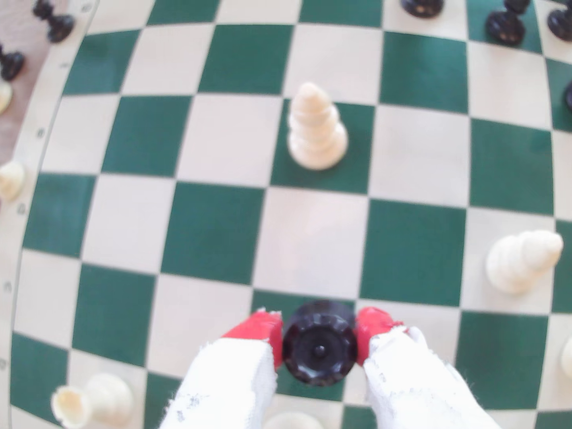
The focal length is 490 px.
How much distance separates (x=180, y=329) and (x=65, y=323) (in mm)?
52

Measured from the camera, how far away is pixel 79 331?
17.4 centimetres

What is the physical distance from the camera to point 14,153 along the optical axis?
20.0 cm

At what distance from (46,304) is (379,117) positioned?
0.506 feet

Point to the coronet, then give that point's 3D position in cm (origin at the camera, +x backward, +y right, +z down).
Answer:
[319,348], at (-10.9, 0.8, 3.1)

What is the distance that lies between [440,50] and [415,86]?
2.2 cm

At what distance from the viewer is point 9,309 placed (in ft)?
0.59

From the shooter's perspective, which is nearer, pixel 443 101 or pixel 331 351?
pixel 331 351

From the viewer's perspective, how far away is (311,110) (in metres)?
0.15

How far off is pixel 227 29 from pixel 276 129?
5.6cm

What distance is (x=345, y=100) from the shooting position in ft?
0.60

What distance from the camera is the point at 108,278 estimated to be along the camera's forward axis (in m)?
0.18

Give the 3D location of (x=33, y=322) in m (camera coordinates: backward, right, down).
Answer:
(-0.178, -0.109, 0.045)

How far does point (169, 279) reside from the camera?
6.85 inches

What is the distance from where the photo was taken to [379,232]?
0.17 m

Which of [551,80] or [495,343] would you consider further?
[551,80]

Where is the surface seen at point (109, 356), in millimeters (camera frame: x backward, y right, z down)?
(-170, -69, 54)

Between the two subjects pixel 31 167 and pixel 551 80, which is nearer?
pixel 551 80
